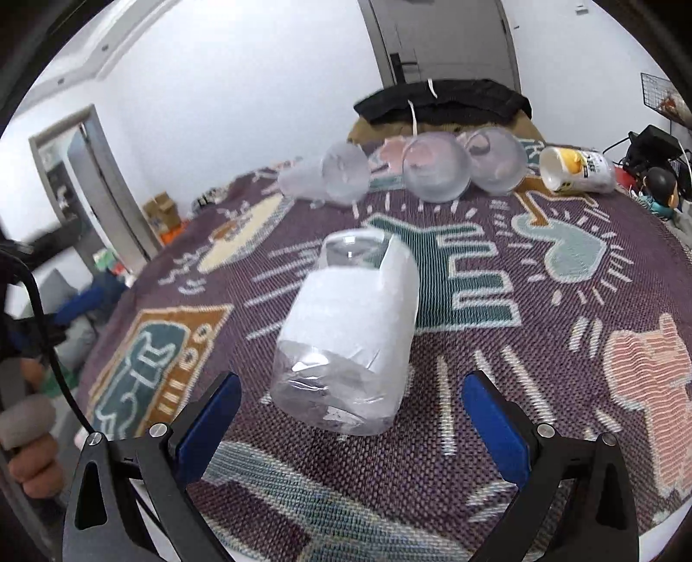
(1) By how much does the camera's distance to the surface at [151, 127] exceed its distance to the surface at [529, 274]?
Solution: 1303 mm
(2) Please tell me whether the surface at [417, 375] or the surface at [356, 193] is farther from the camera.
Solution: the surface at [356, 193]
(3) The surface at [177, 311] or the surface at [405, 111]: which one is farther away from the camera?
Solution: the surface at [405, 111]
(4) Distance of the surface at [297, 448] from the lens?
Solution: 134 mm
